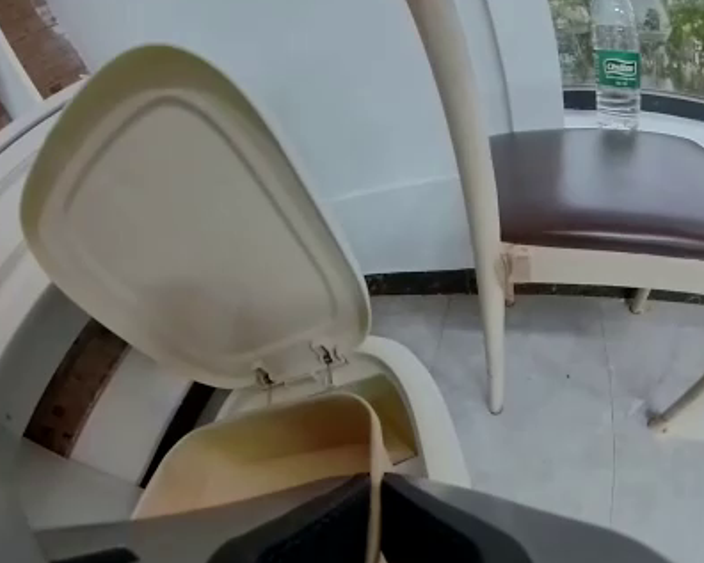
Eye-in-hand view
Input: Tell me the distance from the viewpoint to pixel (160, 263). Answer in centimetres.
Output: 16.2 centimetres.
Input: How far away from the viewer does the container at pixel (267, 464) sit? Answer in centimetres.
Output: 14.3 centimetres.
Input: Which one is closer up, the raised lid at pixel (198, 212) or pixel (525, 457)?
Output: The raised lid at pixel (198, 212).
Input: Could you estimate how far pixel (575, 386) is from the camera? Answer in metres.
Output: 0.420 metres.
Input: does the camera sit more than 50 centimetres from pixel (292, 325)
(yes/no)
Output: No.
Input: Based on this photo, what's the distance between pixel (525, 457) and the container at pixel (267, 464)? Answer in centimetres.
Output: 48.7 centimetres.
